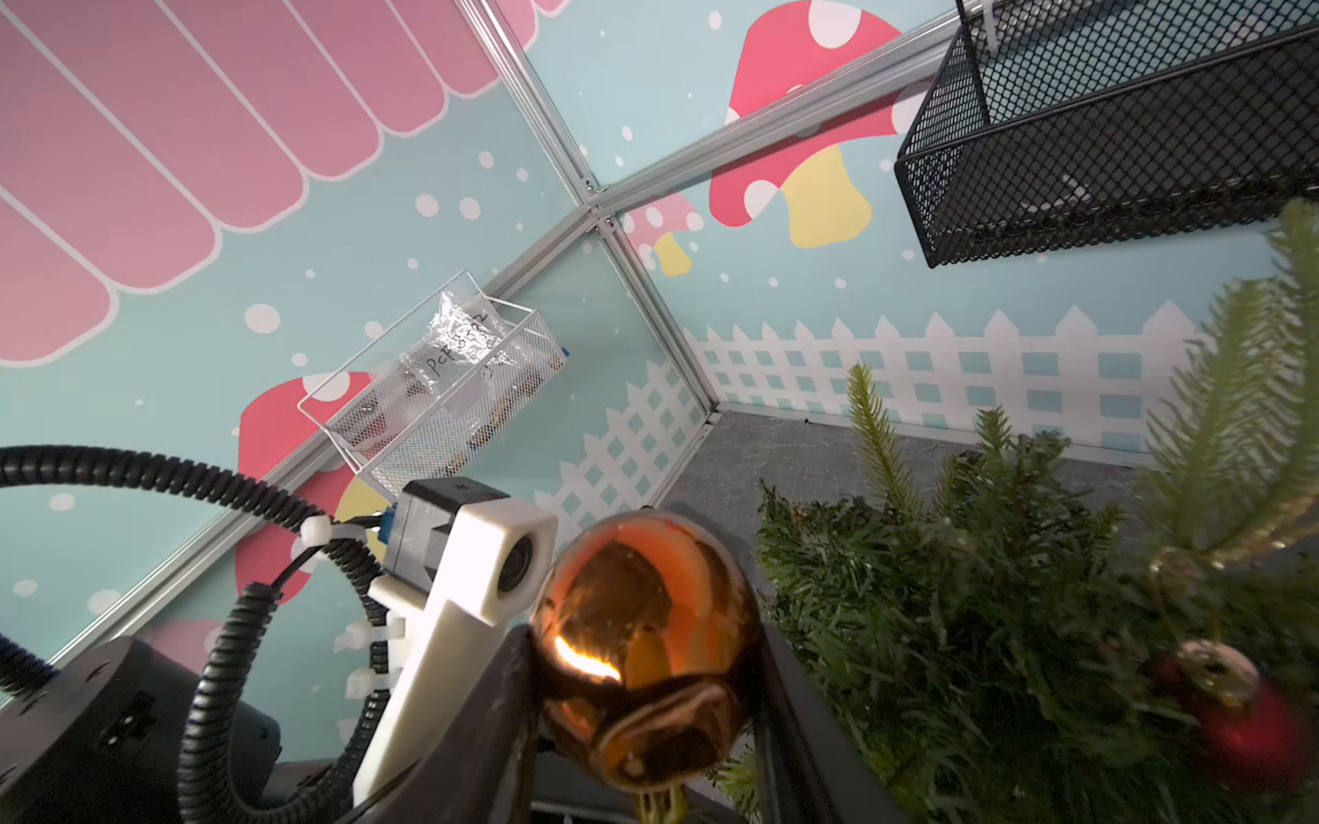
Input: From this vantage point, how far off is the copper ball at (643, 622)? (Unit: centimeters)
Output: Approximately 7.8 cm.
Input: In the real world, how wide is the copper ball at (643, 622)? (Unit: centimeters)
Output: Around 3.8 cm across.
